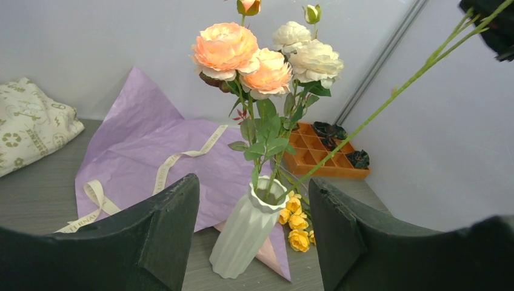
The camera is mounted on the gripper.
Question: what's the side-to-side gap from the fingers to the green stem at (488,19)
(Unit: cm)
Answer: 26.7 centimetres to the right

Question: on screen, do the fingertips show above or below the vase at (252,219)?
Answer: above

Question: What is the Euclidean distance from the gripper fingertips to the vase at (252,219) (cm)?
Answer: 29.6 centimetres

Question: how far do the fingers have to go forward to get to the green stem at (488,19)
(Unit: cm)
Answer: 22.0 centimetres

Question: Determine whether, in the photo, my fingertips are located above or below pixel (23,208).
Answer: above

